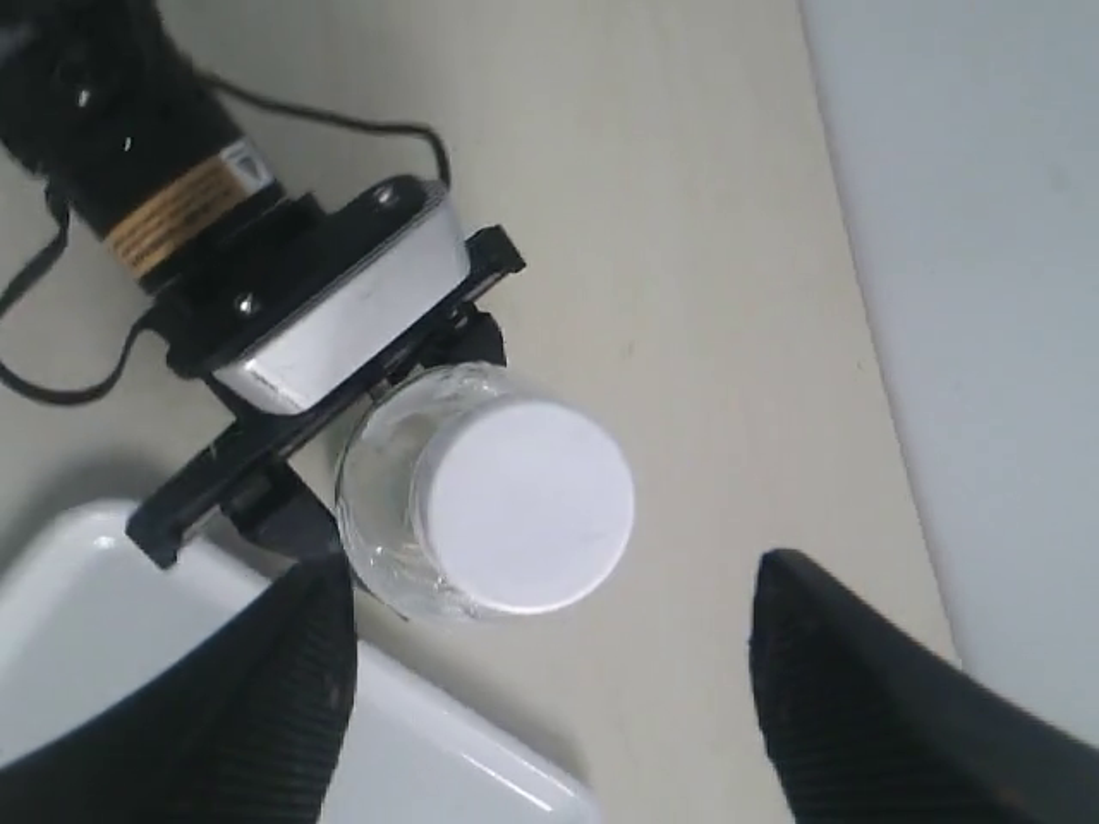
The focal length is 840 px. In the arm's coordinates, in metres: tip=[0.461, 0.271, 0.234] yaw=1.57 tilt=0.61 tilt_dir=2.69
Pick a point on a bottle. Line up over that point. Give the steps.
Bottle: pixel (486, 498)
Going straight down, the gripper lands at: (495, 600)
Error right in the picture ≈ -0.002 m
Error up in the picture ≈ 0.018 m
Picture right, in the arm's axes = (cos(yaw), sin(yaw)) = (cos(1.57), sin(1.57)) = (0.001, 1.000)
Picture up, in the arm's axes = (-sin(yaw), cos(yaw)) = (-1.000, 0.001)
Move = error right × picture right + error up × picture up = -0.002 × (0.001, 1.000) + 0.018 × (-1.000, 0.001) = (-0.018, -0.002) m
New position = tip + move = (0.461, 0.271) + (-0.018, -0.002) = (0.443, 0.269) m
Distance to move = √((-0.018)² + (-0.002)²) = 0.018 m
Lined up before the move (within 0.02 m)? 0.018 < 0.02, so yes
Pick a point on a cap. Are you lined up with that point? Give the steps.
Cap: pixel (521, 488)
Going straight down, the gripper lands at: (495, 600)
Error right in the picture ≈ 0.004 m
Error up in the picture ≈ 0.020 m
Picture right, in the arm's axes = (cos(yaw), sin(yaw)) = (cos(1.57), sin(1.57)) = (0.001, 1.000)
Picture up, in the arm's axes = (-sin(yaw), cos(yaw)) = (-1.000, 0.001)
Move = error right × picture right + error up × picture up = 0.004 × (0.001, 1.000) + 0.020 × (-1.000, 0.001) = (-0.020, 0.004) m
New position = tip + move = (0.461, 0.271) + (-0.020, 0.004) = (0.441, 0.275) m
Distance to move = √((-0.020)² + 0.004²) = 0.02040 m
Lined up (within 0.02 m)? 0.02040 ≥ 0.02, so no
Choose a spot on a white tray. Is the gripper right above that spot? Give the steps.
White tray: pixel (97, 622)
Going straight down, the gripper lands at: (495, 600)
Error right in the picture ≈ -0.095 m
Error up in the picture ≈ -0.023 m
Picture right, in the arm's axes = (cos(yaw), sin(yaw)) = (cos(1.57), sin(1.57)) = (0.001, 1.000)
Picture up, in the arm's axes = (-sin(yaw), cos(yaw)) = (-1.000, 0.001)
Move = error right × picture right + error up × picture up = -0.095 × (0.001, 1.000) + (-0.023) × (-1.000, 0.001) = (0.023, -0.095) m
New position = tip + move = (0.461, 0.271) + (0.023, -0.095) = (0.484, 0.176) m
Distance to move = √(0.023² + (-0.095)²) = 0.098 m
Lined up (within 0.02 m)? 0.098 ≥ 0.02, so no
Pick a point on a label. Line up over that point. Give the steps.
Label: pixel (224, 181)
Going straight down, the gripper lands at: (495, 600)
Error right in the picture ≈ -0.058 m
Error up in the picture ≈ 0.118 m
Picture right, in the arm's axes = (cos(yaw), sin(yaw)) = (cos(1.57), sin(1.57)) = (0.001, 1.000)
Picture up, in the arm's axes = (-sin(yaw), cos(yaw)) = (-1.000, 0.001)
Move = error right × picture right + error up × picture up = -0.058 × (0.001, 1.000) + 0.118 × (-1.000, 0.001) = (-0.118, -0.058) m
New position = tip + move = (0.461, 0.271) + (-0.118, -0.058) = (0.343, 0.213) m
Distance to move = √((-0.118)² + (-0.058)²) = 0.131 m
Lined up before the move (within 0.02 m)? 0.131 ≥ 0.02, so no
